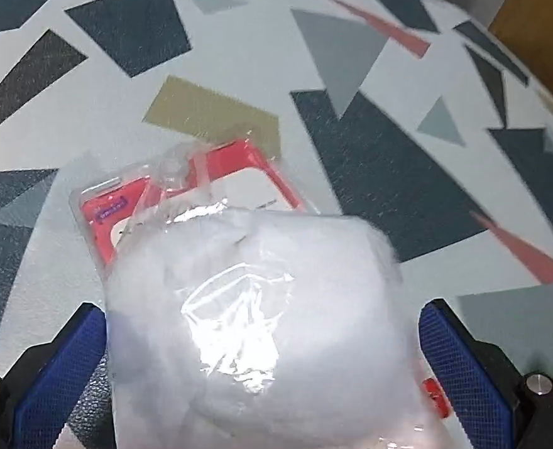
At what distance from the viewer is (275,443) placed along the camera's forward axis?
94mm

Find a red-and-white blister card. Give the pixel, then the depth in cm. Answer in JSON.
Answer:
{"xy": [193, 184], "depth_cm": 18.8}

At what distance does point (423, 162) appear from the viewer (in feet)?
0.846

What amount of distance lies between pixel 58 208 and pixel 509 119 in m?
0.393

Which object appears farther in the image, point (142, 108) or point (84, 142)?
point (142, 108)

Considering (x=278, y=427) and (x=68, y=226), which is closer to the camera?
(x=278, y=427)

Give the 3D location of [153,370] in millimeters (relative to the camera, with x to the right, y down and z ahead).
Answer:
(-34, 42, 100)

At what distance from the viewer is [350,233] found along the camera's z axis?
0.132 m

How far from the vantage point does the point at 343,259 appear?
12.4cm

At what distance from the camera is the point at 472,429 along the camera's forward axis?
0.257 feet

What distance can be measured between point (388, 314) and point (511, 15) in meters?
0.612

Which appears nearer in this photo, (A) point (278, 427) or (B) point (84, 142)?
(A) point (278, 427)

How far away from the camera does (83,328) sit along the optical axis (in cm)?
9.9

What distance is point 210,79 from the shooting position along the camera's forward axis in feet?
0.827

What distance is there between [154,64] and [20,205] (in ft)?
0.454

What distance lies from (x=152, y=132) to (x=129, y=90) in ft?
0.140

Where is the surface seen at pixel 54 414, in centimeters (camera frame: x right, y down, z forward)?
(-5.4, 4.9, 7.6)

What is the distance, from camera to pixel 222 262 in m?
0.114
